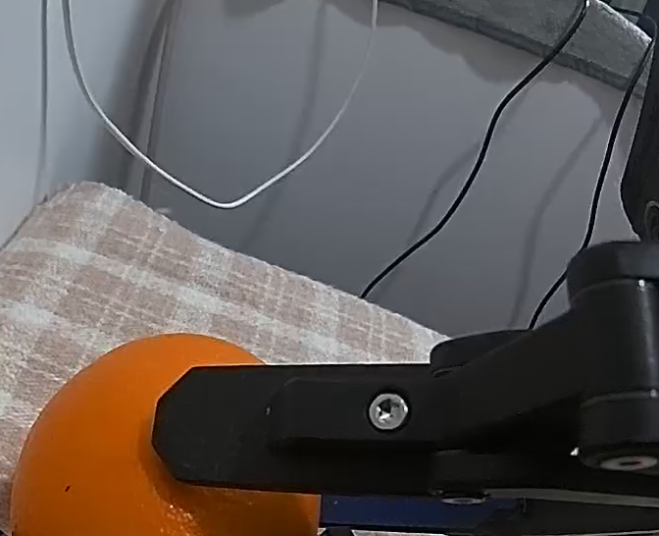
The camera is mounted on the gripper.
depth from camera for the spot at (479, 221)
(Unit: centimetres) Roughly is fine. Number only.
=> 47
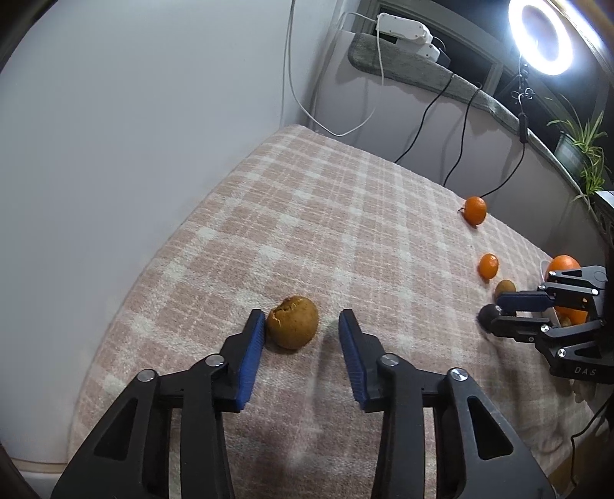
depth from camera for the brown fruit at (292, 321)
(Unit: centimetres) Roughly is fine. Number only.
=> 10
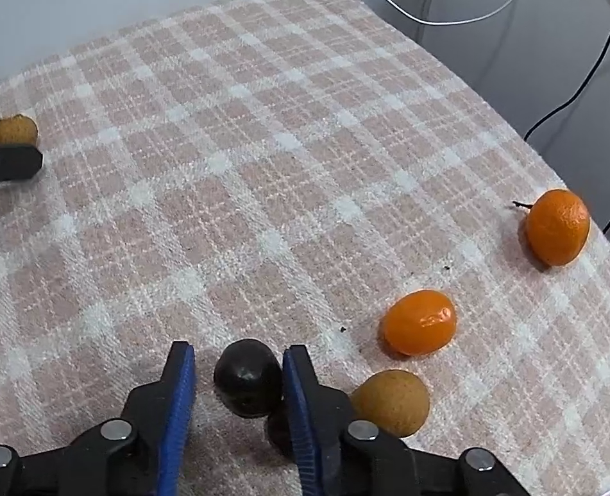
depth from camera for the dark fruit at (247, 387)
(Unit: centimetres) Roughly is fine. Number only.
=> 12
